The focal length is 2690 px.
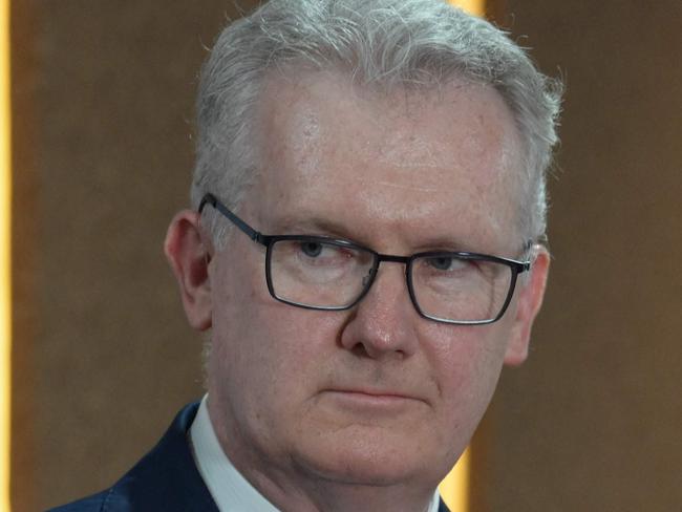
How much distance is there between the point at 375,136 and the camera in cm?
293

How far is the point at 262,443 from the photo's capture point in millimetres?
3014

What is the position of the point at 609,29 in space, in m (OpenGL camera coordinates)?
(0.62, 0.52, -6.20)

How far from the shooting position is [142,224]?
5922 mm

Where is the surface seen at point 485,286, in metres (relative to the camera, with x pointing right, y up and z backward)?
(0.17, -0.04, -3.09)

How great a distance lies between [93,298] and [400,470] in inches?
118

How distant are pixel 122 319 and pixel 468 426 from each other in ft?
9.50

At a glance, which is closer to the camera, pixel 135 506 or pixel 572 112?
pixel 135 506

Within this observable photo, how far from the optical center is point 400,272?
2.89m

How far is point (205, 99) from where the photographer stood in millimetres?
3363

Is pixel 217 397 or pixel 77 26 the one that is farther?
pixel 77 26

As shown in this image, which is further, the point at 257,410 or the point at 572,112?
the point at 572,112

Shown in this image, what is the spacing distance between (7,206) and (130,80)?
397 millimetres

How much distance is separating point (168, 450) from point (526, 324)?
1.68ft

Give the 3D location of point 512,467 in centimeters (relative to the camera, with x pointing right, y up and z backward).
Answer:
(41, -50, -639)

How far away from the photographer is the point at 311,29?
3.13 meters

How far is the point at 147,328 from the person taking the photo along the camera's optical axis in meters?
5.95

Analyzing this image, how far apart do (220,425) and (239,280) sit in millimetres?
225

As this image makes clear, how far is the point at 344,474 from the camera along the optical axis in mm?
2928

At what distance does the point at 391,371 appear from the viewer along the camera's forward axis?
9.50 feet

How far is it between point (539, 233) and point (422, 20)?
1.11 ft
